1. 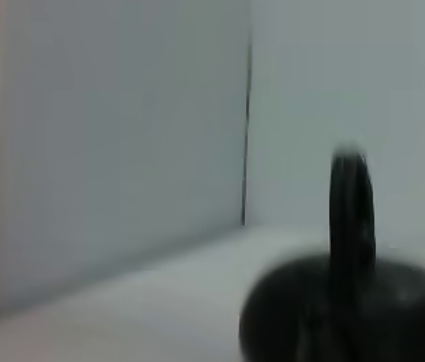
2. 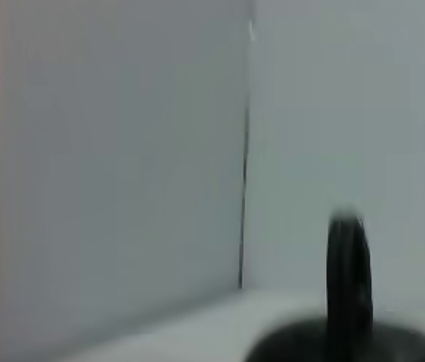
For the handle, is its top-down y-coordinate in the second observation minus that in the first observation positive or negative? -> positive
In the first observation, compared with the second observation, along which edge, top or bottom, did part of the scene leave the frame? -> top
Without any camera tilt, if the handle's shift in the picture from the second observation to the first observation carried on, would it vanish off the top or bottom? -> top
